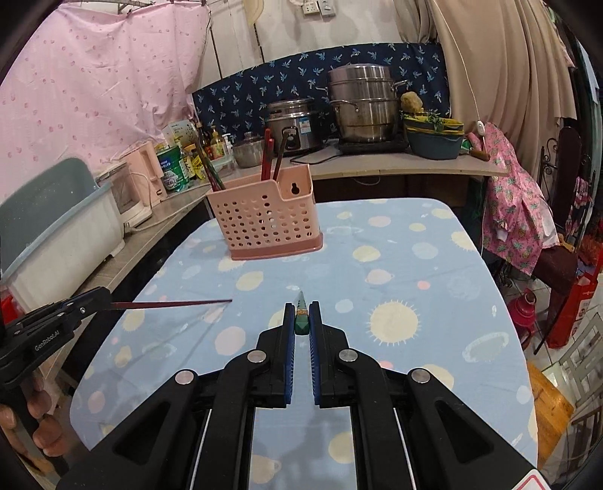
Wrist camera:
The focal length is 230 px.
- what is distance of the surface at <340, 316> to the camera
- Maybe 0.298 metres.
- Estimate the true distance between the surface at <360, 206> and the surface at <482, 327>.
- Straight line: 0.395 metres.
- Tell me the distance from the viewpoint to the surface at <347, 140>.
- Looks like 0.870 metres.
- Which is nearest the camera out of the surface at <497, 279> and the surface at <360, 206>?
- It looks like the surface at <360, 206> is nearer.
